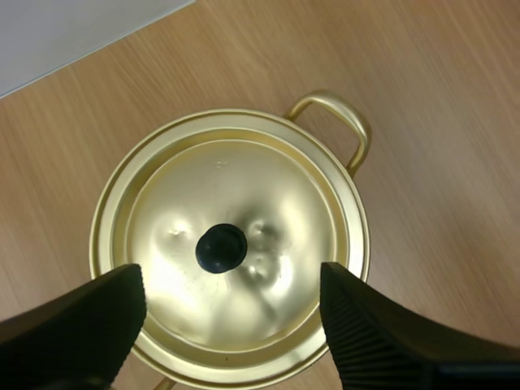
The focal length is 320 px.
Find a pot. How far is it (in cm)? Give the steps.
Position in the image: (358, 236)
Endpoints: (89, 241), (369, 241)
Span in the image = 369 - 89 = 280 px
Real span ≈ 17.2 cm
Distance from the camera = focal length · real span / span in the image = 320 · 17.2 / 280 = 19.7 cm
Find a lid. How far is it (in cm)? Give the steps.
Position in the image: (244, 203)
Endpoints: (89, 241), (369, 241)
Span in the image = 369 - 89 = 280 px
Real span ≈ 17.2 cm
Distance from the camera = focal length · real span / span in the image = 320 · 17.2 / 280 = 19.7 cm
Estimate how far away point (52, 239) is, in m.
0.26
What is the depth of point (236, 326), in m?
0.19
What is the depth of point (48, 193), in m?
0.27
